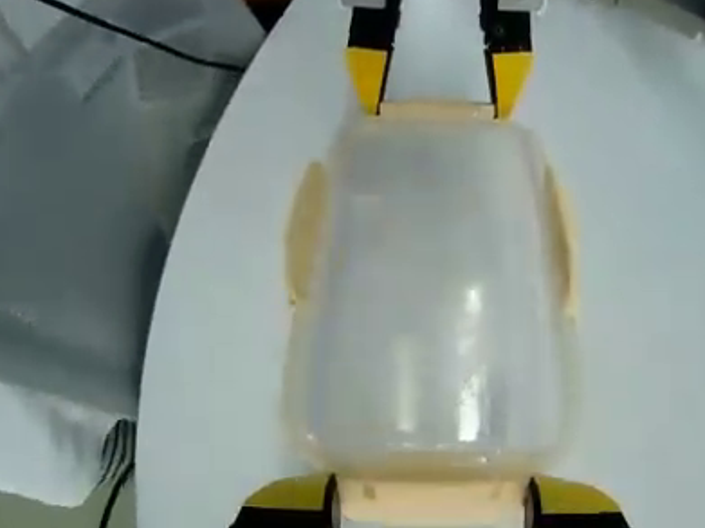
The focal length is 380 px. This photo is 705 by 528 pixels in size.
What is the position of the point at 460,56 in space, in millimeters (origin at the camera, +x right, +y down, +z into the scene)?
(103, -224, 353)

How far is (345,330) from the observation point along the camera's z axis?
18.1 centimetres

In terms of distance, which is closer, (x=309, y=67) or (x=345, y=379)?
(x=345, y=379)

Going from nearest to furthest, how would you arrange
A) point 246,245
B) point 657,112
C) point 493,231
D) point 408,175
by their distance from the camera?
point 493,231, point 408,175, point 246,245, point 657,112

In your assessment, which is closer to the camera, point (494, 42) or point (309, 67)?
point (494, 42)

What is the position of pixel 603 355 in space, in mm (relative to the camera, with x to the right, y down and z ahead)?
(161, 57, 203)

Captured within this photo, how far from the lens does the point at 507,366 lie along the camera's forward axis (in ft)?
0.526

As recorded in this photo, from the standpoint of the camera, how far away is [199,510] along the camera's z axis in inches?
7.24

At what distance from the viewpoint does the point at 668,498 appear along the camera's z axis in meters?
0.151

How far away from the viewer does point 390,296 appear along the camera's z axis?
0.184m

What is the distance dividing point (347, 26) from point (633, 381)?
1.517ft

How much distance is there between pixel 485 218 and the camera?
190mm

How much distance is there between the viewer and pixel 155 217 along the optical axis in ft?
0.945

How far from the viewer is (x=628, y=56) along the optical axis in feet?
1.228

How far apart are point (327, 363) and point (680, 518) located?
0.856 feet

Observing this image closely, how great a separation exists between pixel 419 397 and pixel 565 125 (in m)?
0.289

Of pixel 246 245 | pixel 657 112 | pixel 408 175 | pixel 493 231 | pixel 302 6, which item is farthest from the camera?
pixel 302 6

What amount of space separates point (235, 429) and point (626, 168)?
374 mm

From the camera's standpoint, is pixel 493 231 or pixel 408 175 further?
pixel 408 175

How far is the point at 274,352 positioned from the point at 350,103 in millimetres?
223

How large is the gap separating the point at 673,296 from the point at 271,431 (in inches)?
11.92

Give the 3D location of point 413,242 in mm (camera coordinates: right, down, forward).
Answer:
(31, -11, 192)

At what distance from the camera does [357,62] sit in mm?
173
